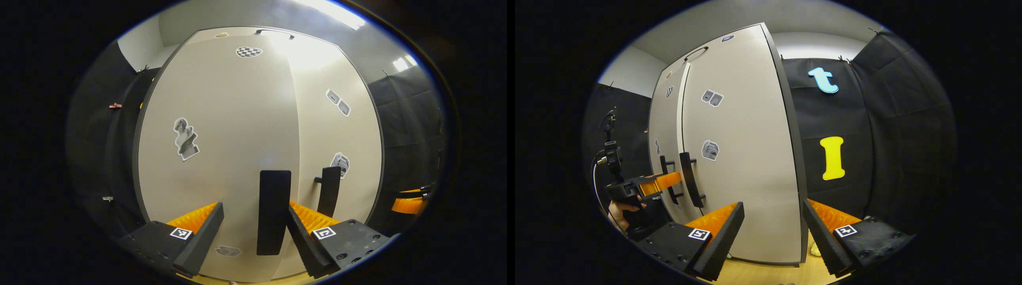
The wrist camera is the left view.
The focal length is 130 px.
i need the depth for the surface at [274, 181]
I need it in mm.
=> approximately 111 millimeters
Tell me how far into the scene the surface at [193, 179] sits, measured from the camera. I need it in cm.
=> approximately 14.4 centimeters
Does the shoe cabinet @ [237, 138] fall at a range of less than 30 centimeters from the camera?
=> yes
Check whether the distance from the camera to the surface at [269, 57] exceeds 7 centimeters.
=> yes
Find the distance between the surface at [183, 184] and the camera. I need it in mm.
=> approximately 143 millimeters
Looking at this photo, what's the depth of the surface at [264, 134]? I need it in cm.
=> approximately 15.6 centimeters
